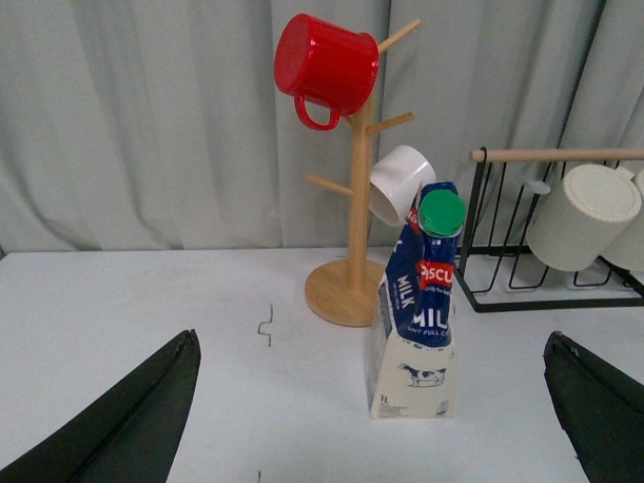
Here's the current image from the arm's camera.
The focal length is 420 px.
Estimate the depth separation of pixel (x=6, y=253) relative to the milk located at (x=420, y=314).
333 millimetres.
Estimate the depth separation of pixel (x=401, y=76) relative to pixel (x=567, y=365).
376 millimetres.
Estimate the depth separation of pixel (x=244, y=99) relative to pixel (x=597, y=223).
80 millimetres.
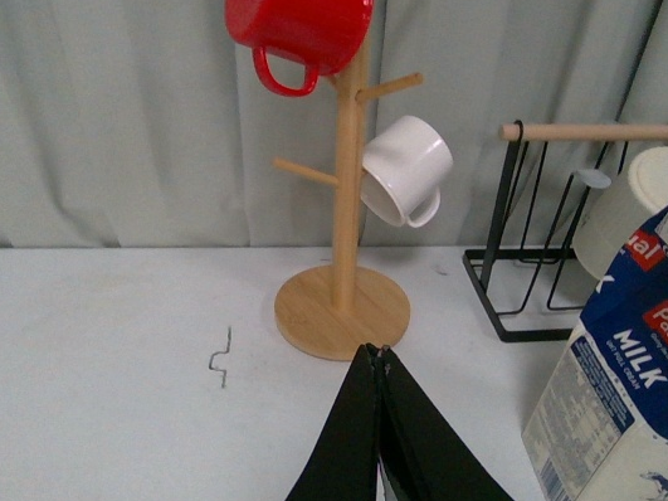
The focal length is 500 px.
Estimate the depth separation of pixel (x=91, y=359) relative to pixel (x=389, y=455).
341 millimetres.
